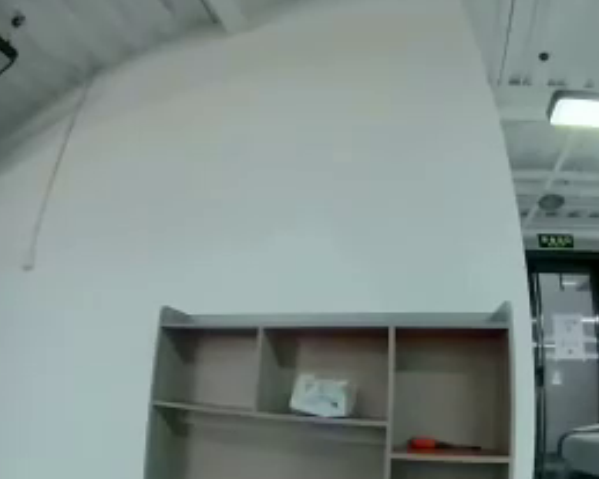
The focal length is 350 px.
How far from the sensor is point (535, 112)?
1851mm

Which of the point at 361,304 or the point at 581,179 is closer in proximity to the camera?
the point at 361,304

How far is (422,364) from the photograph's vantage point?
2.565 feet

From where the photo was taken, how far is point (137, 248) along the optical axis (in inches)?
48.58

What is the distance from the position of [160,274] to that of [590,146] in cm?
284.9

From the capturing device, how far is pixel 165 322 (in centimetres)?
90.1

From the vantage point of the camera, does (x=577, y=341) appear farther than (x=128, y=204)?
Yes

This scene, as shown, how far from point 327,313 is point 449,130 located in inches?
26.82

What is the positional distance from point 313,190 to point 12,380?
4.950ft

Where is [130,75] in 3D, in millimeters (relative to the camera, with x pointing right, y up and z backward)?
(-886, 925, -1804)

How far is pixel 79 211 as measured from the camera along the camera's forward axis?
1452mm

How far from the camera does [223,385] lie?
0.902 metres

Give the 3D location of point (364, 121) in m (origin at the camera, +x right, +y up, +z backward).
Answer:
(0.209, 0.392, -1.167)

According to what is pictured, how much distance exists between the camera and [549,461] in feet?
8.025

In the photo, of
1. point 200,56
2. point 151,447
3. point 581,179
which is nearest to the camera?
point 151,447

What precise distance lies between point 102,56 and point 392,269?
81.48 inches

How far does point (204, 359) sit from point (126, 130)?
1.197 m

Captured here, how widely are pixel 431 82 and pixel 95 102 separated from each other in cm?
168.8

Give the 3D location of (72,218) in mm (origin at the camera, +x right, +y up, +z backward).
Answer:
(-1012, 139, -1452)

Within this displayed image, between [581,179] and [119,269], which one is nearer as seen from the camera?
[119,269]

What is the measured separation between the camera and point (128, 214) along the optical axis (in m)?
1.327

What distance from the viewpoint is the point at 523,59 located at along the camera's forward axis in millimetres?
1766

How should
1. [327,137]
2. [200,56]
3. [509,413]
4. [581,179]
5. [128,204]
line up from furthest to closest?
1. [581,179]
2. [200,56]
3. [128,204]
4. [327,137]
5. [509,413]
